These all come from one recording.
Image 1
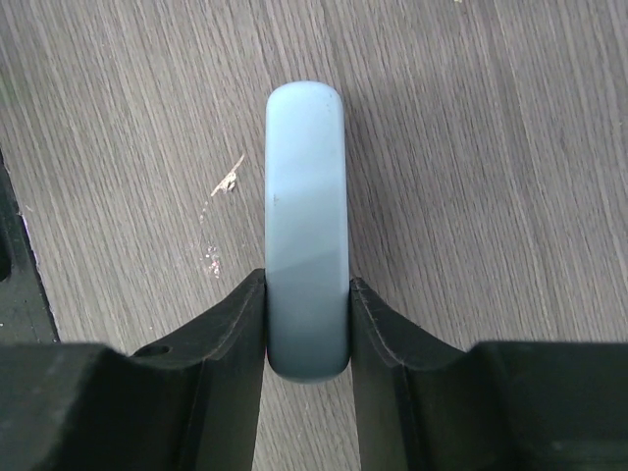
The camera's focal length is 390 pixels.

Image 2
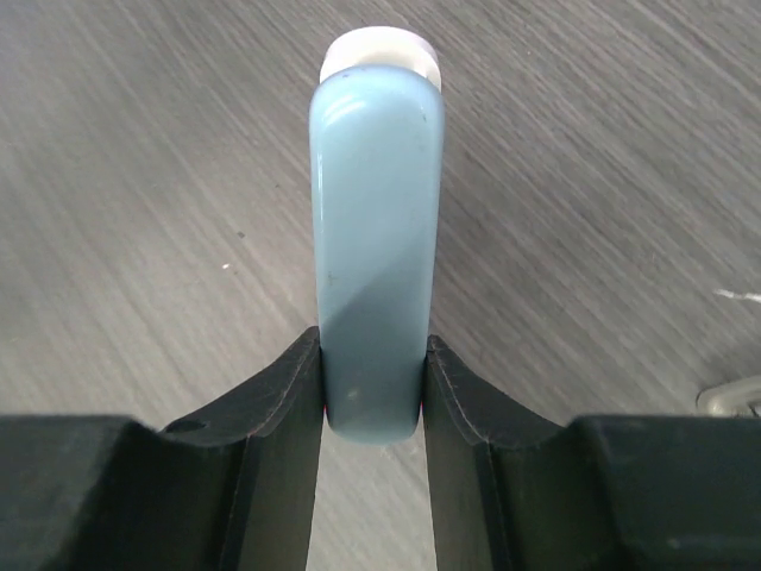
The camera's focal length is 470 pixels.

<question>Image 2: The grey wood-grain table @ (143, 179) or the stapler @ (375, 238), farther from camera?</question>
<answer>Probably the grey wood-grain table.</answer>
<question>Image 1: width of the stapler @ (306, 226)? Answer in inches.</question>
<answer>1.1 inches</answer>
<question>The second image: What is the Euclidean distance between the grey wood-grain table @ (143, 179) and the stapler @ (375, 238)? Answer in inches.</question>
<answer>Around 7.7 inches, point to point.</answer>
